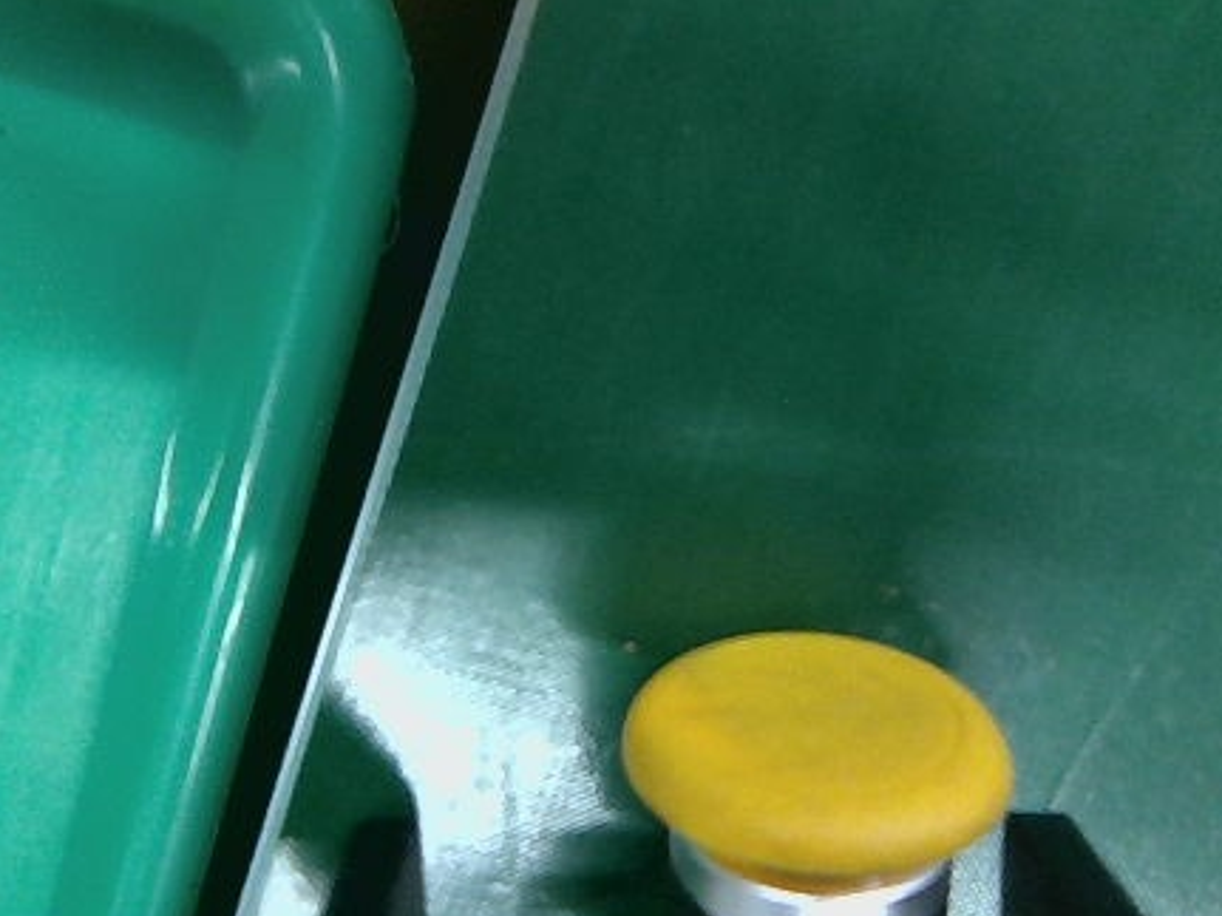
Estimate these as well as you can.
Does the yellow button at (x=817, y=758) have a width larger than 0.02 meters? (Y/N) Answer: Y
